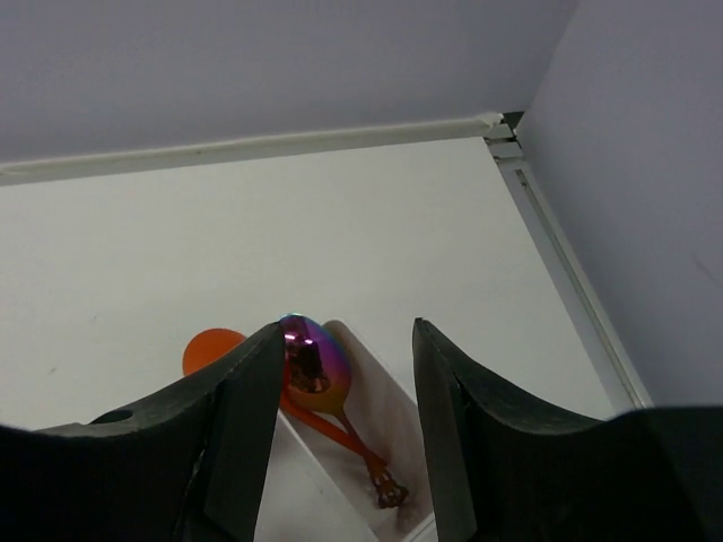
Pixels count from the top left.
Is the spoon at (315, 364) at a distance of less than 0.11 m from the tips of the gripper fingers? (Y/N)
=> Y
